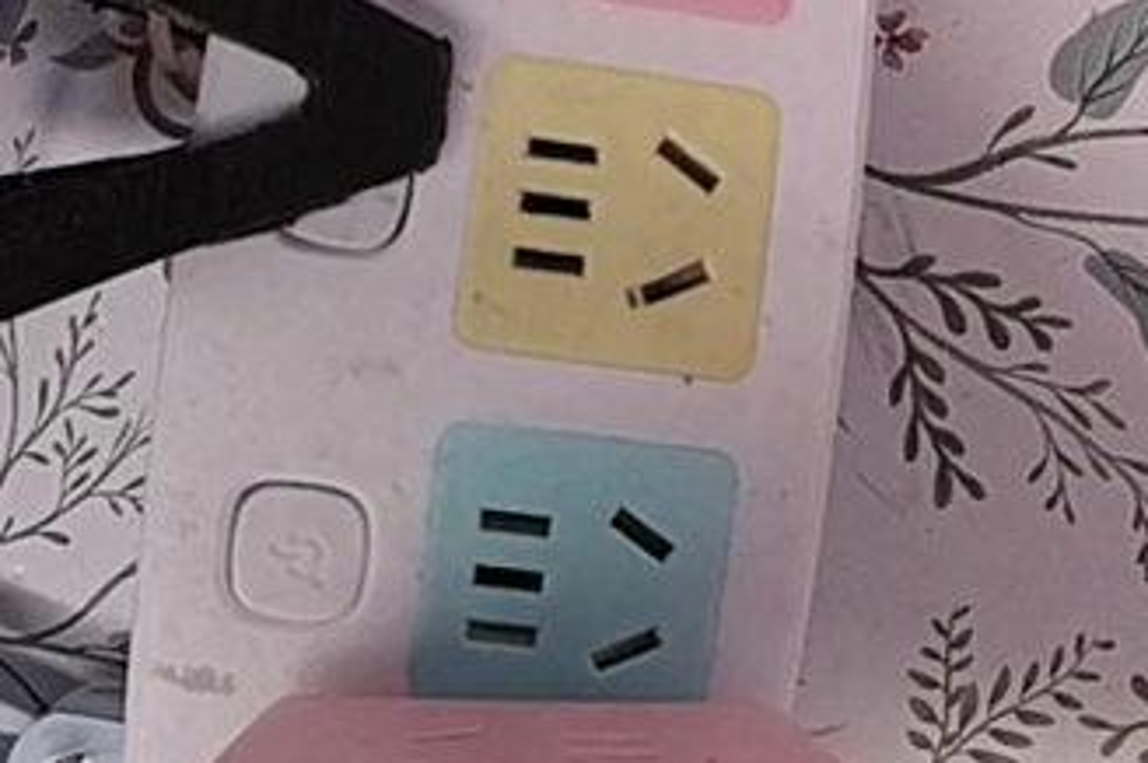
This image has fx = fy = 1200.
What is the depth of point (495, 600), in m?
0.132
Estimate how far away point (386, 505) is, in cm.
13.1
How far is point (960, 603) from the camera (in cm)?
17.8
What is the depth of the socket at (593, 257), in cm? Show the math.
Physical size ≈ 6.2 cm
Edge pixels: (300, 226), (850, 285)
Size in pixels = √((850 - 300)² + (285 - 226)²) = 553 px
Depth = focal length × physical size / size in pixels = 1200 × 6.2 / 553 = 13.5 cm
